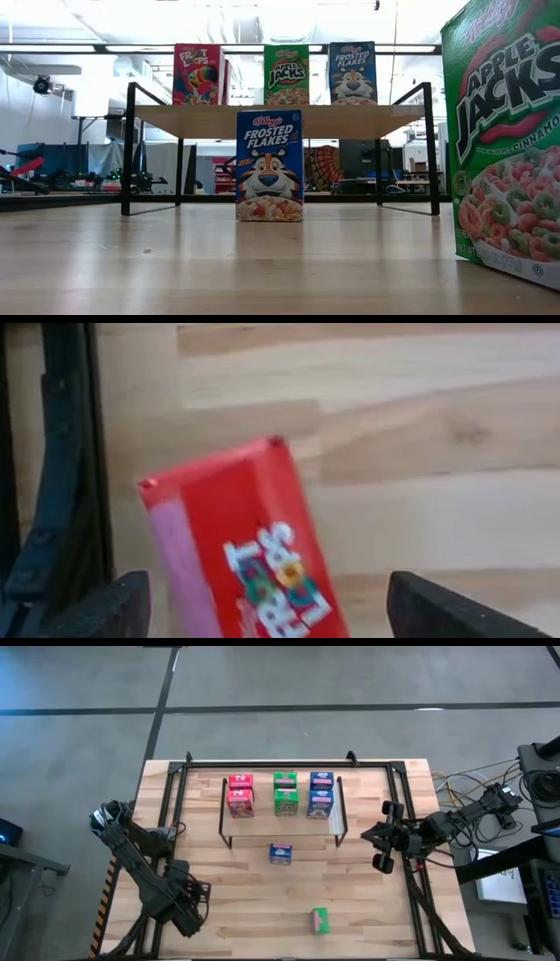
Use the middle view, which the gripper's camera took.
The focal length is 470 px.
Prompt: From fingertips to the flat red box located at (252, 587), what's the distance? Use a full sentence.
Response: The distance separating the flat red box located at (252, 587) from the fingertips is 4.2 centimeters.

